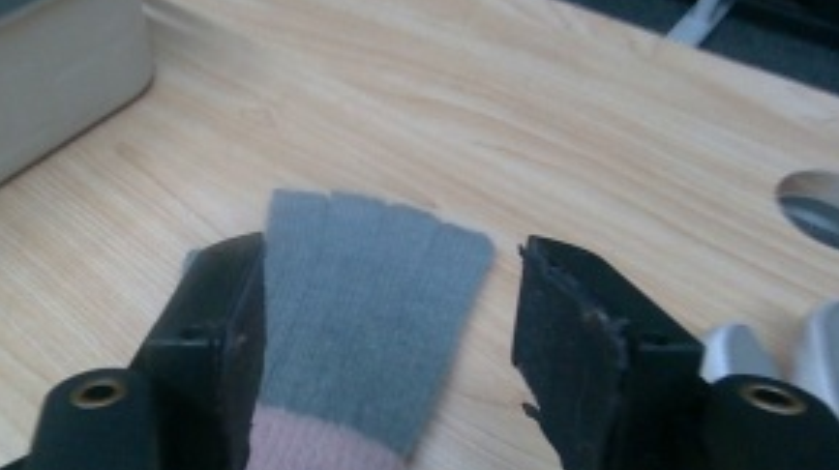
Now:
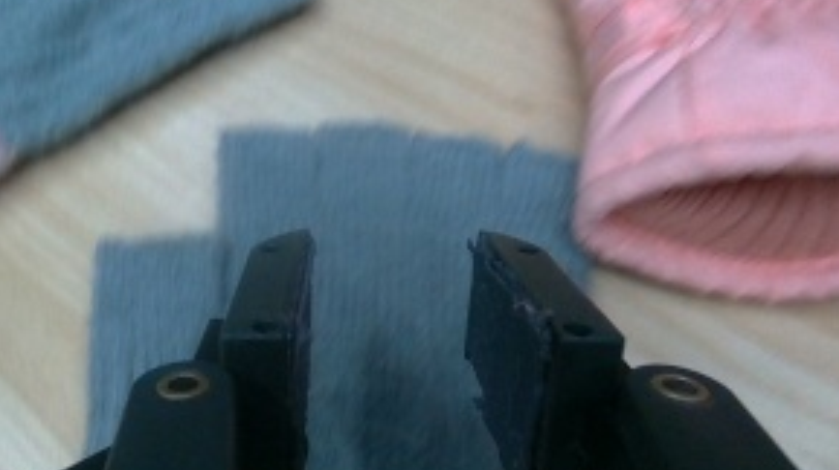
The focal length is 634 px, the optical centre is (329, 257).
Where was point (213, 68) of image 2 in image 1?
out of view
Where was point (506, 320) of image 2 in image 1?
on the gripper
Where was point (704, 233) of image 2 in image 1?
out of view
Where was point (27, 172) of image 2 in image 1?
out of view
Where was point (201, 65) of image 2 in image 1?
out of view
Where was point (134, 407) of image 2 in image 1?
on the gripper
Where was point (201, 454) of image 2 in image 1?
on the gripper
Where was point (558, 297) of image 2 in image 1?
on the gripper
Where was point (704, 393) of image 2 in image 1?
on the gripper
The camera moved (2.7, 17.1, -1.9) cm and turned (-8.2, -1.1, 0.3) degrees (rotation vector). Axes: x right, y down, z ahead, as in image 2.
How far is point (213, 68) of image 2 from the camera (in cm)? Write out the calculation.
Match in image 1: out of view, so can't triangulate
Depth ≈ 18.5 cm
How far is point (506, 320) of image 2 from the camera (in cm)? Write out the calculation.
Match in image 1: it moves with the camera, so can't triangulate
Depth ≈ 8.6 cm
